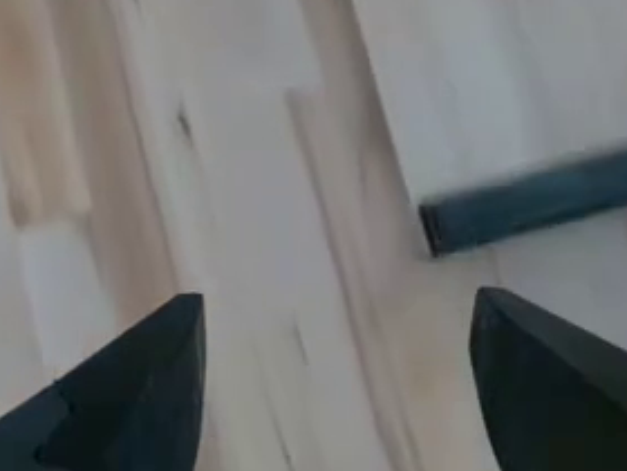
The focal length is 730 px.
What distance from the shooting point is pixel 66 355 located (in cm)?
36.1

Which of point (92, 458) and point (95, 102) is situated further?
point (95, 102)

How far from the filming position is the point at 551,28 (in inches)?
11.74

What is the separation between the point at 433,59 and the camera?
30.3 centimetres

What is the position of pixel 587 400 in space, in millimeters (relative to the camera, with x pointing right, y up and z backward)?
(27, -16, -74)

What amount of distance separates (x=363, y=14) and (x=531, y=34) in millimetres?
70

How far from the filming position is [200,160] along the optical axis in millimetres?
359

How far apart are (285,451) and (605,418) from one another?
289mm

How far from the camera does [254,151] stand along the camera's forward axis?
357 mm

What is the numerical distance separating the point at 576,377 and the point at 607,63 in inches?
9.88

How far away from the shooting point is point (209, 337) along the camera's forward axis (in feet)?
1.157

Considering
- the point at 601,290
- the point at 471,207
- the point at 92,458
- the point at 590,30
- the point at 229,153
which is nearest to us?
the point at 92,458

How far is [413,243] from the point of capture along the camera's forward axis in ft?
1.130

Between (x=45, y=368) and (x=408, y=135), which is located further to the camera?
(x=45, y=368)

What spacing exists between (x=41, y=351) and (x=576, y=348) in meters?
0.328

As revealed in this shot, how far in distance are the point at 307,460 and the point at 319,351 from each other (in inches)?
2.01

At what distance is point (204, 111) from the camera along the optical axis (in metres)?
0.361

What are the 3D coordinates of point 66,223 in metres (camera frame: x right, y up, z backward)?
(-0.129, 0.007, -0.366)

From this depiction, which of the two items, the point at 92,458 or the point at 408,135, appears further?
the point at 408,135

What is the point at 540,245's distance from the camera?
338 millimetres

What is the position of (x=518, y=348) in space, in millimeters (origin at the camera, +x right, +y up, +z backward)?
(24, -13, -88)

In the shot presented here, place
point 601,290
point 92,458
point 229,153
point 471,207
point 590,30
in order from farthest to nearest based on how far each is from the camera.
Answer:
1. point 229,153
2. point 601,290
3. point 590,30
4. point 471,207
5. point 92,458

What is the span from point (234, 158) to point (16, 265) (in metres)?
0.127
